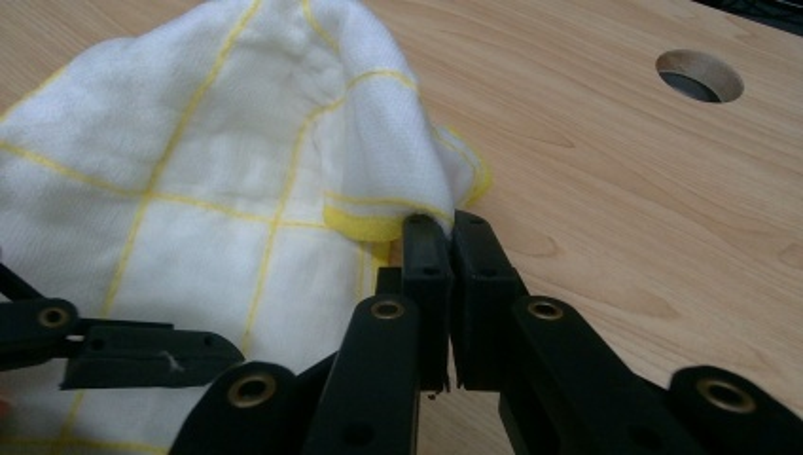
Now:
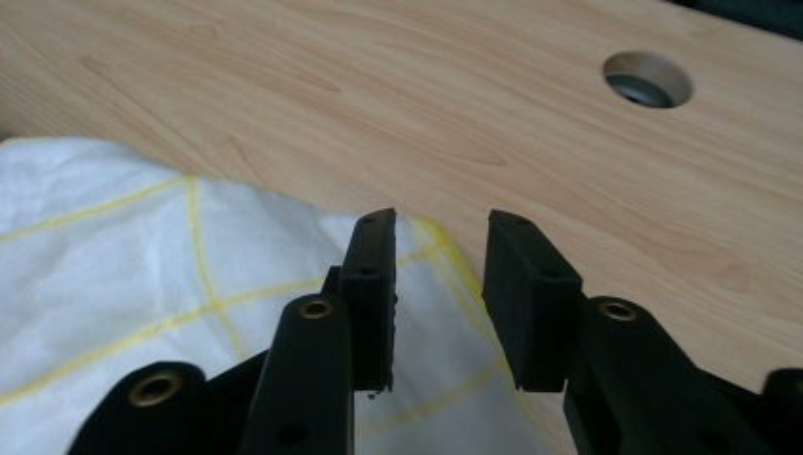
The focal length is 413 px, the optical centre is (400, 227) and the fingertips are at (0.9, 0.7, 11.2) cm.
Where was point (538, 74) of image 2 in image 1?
[597, 67]
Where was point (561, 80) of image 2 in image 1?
[619, 73]
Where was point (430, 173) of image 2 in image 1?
[504, 151]
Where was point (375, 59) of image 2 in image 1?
[443, 46]
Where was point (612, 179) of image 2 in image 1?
[674, 164]
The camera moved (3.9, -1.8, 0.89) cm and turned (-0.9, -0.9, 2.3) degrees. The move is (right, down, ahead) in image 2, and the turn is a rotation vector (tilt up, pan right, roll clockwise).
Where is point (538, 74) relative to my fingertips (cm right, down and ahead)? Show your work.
In image 1: (597, 67)
Lens distortion: small
Corrected for the turn = (597, 67) rotated by (0.9, 0.9, -2.3) degrees = (599, 50)
Shift in x = 599 − 538 = 61 px
Pixels from centre = 599 − 400 = 199 px
Depth = (focal length × move right − pixels from centre × move ahead) ÷ shift = (413 × 3.9 − 199 × 0.89) ÷ 61 = (1610.7 − 177.11) ÷ 61 = 1433.59 ÷ 61 = 23.5 cm
Right of the camera = (x − centre x) × depth ÷ focal length = (538 − 400) × 23.5 ÷ 413 = 7.9 cm
Down from the camera = (y − centre y) × depth ÷ focal length = (74 − 227) × 23.5 ÷ 413 = -8.7 cm
From the fingertips = (right, down, depth) − fingertips = (7.9, -8.7, 23.5) − (0.9, 0.7, 11.2) = (7.0, -9.4, 12.3) cm
Between the fingers? no
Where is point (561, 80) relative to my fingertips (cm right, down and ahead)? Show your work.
In image 1: (619, 73)
Lens distortion: small
Corrected for the turn = (619, 73) rotated by (0.9, 0.9, -2.3) degrees = (622, 55)
Shift in x = 622 − 561 = 61 px
Pixels from centre = 622 − 400 = 222 px
Depth = (focal length × move right − pixels from centre × move ahead) ÷ shift = (413 × 3.9 − 222 × 0.89) ÷ 61 = (1610.7 − 197.58) ÷ 61 = 1413.12 ÷ 61 = 23.2 cm
Right of the camera = (x − centre x) × depth ÷ focal length = (561 − 400) × 23.2 ÷ 413 = 9.0 cm
Down from the camera = (y − centre y) × depth ÷ focal length = (80 − 227) × 23.2 ÷ 413 = -8.3 cm
From the fingertips = (right, down, depth) − fingertips = (9.0, -8.3, 23.2) − (0.9, 0.7, 11.2) = (8.1, -9.0, 12.0) cm
Between the fingers? no
